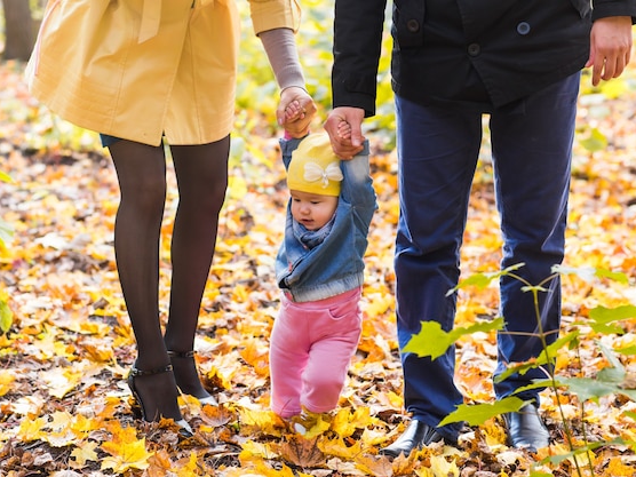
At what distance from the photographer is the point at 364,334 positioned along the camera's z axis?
7043 mm

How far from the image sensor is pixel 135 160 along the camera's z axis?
16.3ft

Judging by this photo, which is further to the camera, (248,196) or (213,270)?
(248,196)

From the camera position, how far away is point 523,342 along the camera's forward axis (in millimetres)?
5295

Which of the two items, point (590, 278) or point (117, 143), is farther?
point (117, 143)

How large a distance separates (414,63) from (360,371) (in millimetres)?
1882

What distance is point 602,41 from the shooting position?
14.7 feet

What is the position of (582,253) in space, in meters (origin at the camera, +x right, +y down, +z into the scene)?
(1.43, 0.08, 9.08)

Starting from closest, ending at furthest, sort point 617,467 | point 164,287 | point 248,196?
point 617,467 → point 164,287 → point 248,196

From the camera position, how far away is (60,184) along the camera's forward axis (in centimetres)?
1151

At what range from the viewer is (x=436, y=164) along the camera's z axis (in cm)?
487

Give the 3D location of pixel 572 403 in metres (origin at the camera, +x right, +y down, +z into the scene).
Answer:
(0.88, 0.57, 5.83)

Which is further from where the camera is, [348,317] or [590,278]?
[348,317]

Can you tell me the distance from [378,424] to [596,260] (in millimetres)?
3555

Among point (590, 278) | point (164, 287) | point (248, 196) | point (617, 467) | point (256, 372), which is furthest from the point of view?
point (248, 196)

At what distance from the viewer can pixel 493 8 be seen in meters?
4.53

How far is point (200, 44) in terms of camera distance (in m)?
5.21

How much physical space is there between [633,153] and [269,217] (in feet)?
13.4

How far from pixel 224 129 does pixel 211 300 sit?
2.53 metres

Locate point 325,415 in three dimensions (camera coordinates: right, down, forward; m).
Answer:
(0.02, 0.56, 5.33)

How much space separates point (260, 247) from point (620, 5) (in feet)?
16.6

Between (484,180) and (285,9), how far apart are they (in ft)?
21.0

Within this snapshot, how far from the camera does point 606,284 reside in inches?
330
